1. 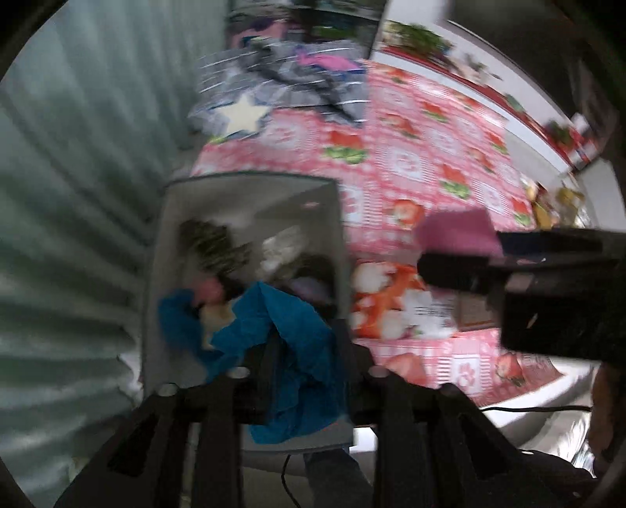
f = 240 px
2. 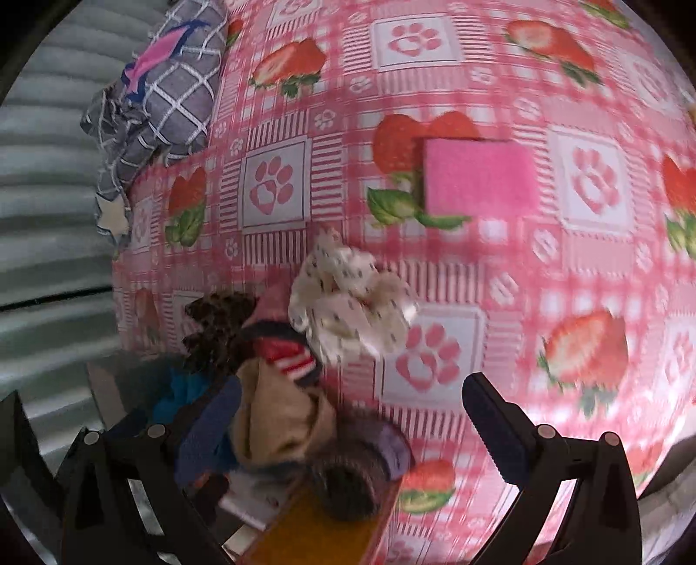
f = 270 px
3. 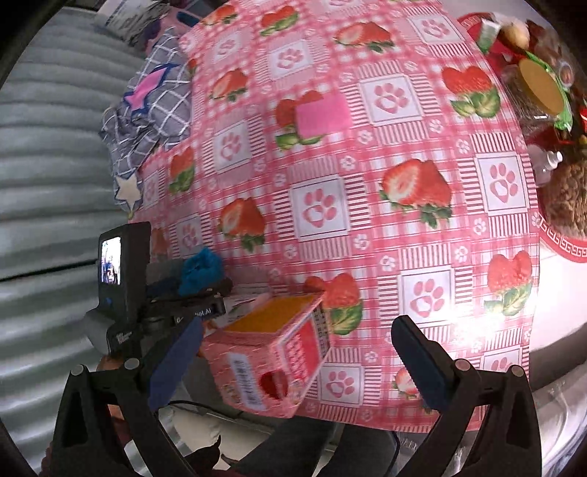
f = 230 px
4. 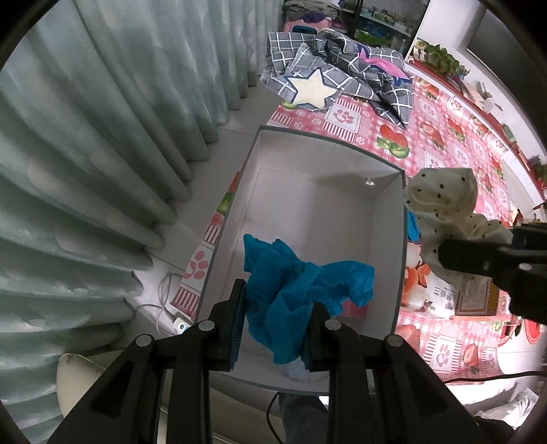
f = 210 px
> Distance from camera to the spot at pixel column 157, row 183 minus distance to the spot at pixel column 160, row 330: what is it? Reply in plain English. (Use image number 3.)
My estimate is 242 mm.
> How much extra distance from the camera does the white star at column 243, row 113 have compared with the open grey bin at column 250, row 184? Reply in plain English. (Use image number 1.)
The white star at column 243, row 113 is 104 mm farther back.
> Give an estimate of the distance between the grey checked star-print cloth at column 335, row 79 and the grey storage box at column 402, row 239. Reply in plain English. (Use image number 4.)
roughly 361 mm
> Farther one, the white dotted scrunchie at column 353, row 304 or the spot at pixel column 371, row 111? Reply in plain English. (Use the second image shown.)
The spot at pixel column 371, row 111, I'd say.
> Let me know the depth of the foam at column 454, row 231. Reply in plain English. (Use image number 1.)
It's 112 mm away.
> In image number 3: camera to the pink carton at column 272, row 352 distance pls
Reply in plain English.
153 mm, roughly.
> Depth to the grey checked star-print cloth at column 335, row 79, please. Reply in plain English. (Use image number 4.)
It's roughly 342 mm from the lens.
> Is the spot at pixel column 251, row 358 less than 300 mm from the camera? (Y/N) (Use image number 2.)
Y
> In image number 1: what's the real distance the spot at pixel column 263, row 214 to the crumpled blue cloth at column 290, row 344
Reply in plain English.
Around 258 mm.
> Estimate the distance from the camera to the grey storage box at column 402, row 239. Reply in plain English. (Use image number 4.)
Close to 211 mm.
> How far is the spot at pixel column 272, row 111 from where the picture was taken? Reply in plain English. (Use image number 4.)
Its depth is about 1081 mm.
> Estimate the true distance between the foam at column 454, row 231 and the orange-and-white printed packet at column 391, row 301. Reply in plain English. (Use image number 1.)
The distance is about 155 mm.
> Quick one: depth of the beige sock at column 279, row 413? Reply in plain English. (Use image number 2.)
Its depth is about 142 mm.
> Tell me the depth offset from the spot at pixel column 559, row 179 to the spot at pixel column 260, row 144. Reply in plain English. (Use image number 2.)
73 mm more distance.
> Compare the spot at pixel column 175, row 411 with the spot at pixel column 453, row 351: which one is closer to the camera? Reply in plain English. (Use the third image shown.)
The spot at pixel column 453, row 351, I think.
